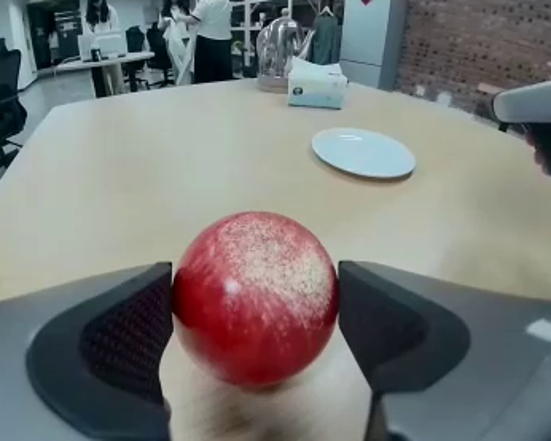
Prompt: distance camera the apple
(Unit: centimetres)
Response: 8.3

Prompt: Compute the depth of the spot at column 209, row 277 in camera coordinates. (Unit: centimetres)
Response: 8.6

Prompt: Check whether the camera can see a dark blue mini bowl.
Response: No

